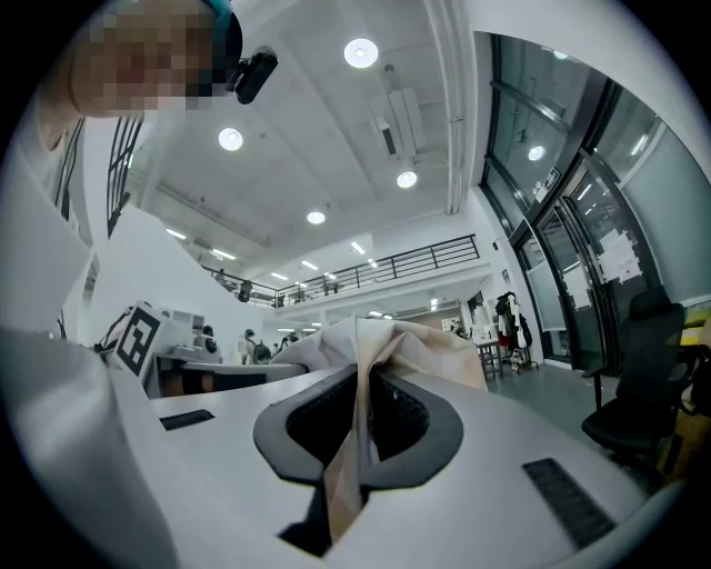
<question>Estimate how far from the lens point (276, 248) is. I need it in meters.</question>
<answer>7.414</answer>
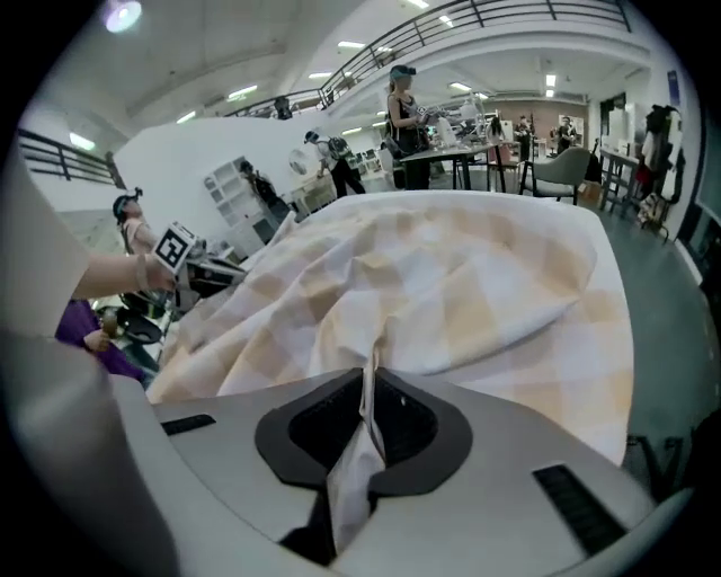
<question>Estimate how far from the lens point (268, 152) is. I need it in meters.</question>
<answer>2.795</answer>
